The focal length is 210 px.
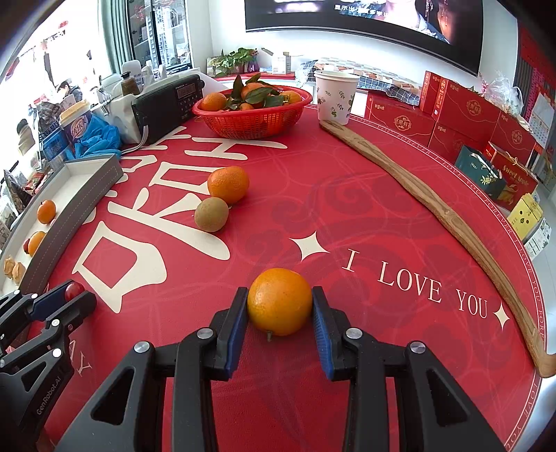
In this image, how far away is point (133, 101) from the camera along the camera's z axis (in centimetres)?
22.4

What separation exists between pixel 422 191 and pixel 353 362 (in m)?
0.193

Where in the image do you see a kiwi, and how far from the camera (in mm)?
(211, 214), 149 mm

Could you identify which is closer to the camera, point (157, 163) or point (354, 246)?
point (354, 246)

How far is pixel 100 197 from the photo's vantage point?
201 millimetres

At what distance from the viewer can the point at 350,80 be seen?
9.16 inches

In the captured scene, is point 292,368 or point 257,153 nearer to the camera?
point 292,368

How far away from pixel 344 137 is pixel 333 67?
1286 mm

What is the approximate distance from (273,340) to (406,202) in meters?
0.174

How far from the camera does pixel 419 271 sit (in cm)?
13.6

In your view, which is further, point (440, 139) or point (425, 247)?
point (440, 139)

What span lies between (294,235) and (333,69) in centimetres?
145.1

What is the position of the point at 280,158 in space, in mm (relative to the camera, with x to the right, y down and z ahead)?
(1, -89, 229)

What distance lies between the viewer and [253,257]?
5.82 inches

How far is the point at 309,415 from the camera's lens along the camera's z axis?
84mm

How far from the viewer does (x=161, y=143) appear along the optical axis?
285 millimetres

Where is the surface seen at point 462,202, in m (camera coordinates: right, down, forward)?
(0.221, -0.043, 0.187)

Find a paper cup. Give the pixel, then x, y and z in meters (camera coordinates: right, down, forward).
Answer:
(335, 96), at (0.081, -0.206, 0.257)

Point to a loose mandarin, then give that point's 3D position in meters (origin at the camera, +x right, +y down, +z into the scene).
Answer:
[228,184], at (-0.040, -0.042, 0.161)

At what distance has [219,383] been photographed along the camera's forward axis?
0.314 ft
